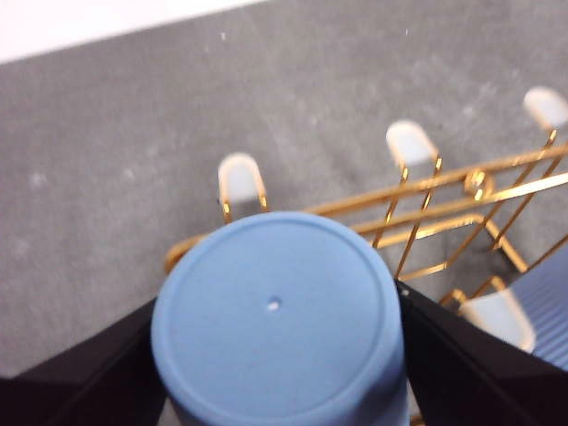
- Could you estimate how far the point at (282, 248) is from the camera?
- Roughly 4.0 in.
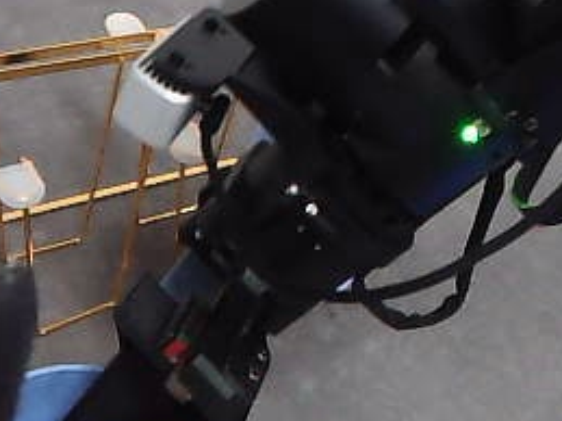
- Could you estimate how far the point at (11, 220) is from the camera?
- Roughly 24.0 in.
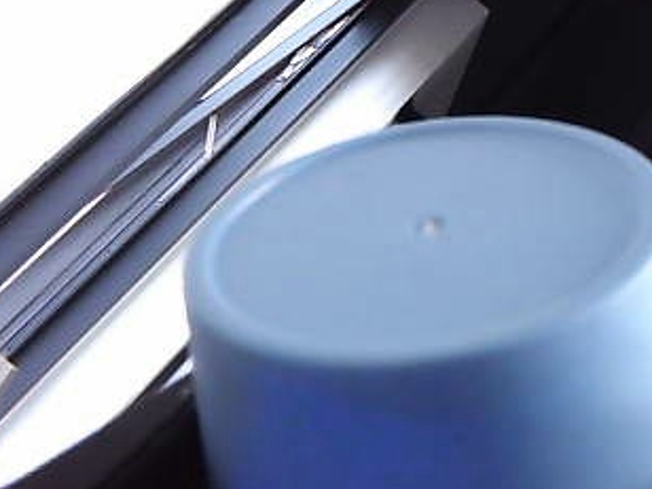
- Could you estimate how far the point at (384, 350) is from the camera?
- Roughly 3.6 in.
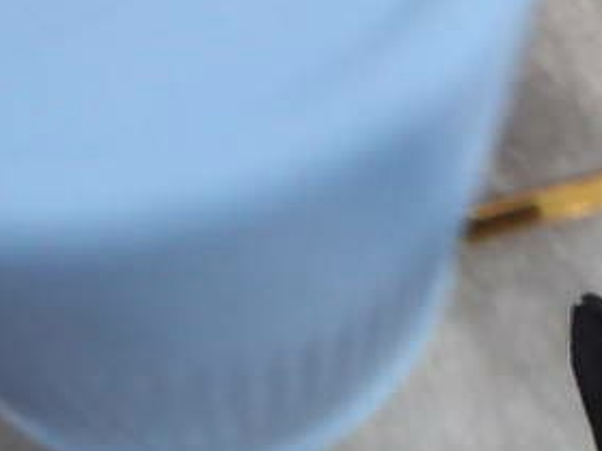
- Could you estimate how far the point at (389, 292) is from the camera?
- Roughly 3.7 in.
